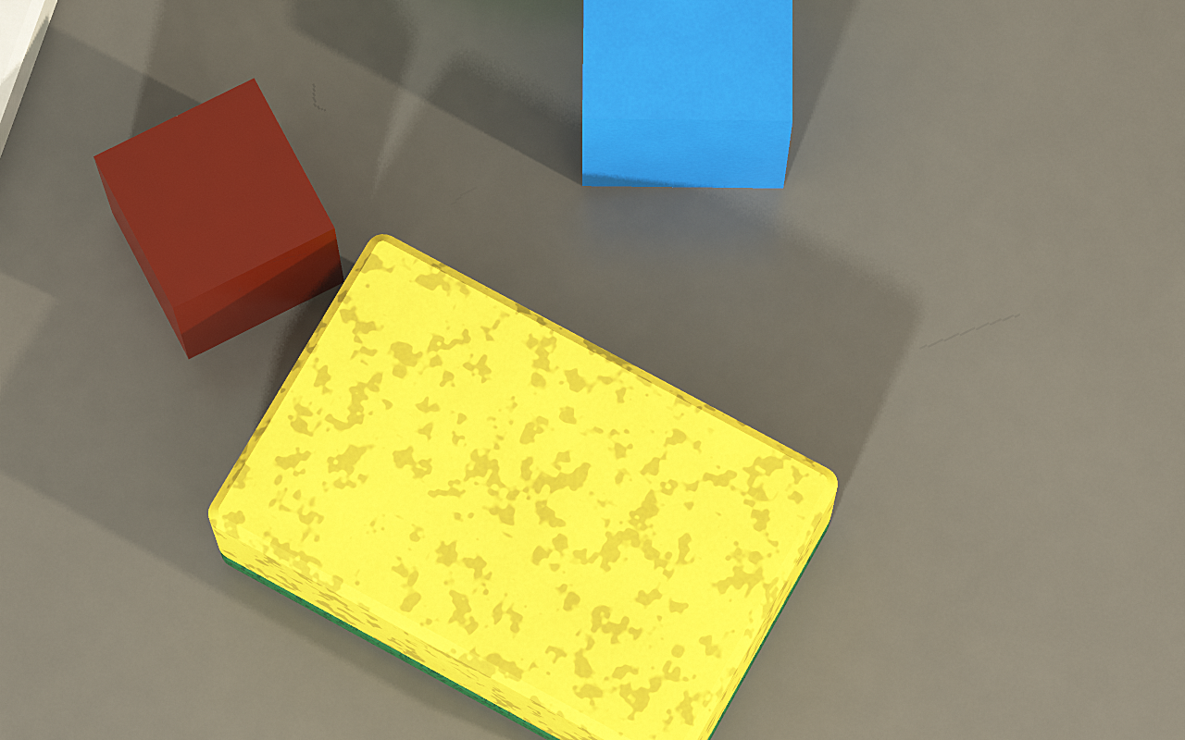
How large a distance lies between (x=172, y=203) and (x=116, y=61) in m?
0.055

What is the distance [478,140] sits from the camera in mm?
850

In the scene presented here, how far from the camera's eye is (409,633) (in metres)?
0.790

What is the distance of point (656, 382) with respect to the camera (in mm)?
803

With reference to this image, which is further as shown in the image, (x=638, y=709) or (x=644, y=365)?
(x=644, y=365)

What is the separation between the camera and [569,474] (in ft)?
2.614

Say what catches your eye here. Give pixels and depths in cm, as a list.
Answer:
- sponge (519,509): 79.5 cm

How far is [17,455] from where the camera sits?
0.831 meters

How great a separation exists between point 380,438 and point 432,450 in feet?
0.033

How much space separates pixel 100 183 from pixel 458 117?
0.071 metres

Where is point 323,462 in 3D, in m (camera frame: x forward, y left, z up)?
(0.797, 0.050, -0.017)

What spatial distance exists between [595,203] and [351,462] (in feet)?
0.272

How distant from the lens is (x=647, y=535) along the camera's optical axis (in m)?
0.794

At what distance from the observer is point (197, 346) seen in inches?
32.76

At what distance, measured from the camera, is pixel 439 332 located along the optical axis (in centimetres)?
80.4

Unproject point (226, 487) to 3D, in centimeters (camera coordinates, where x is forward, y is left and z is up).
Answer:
(79.7, 6.8, -2.2)
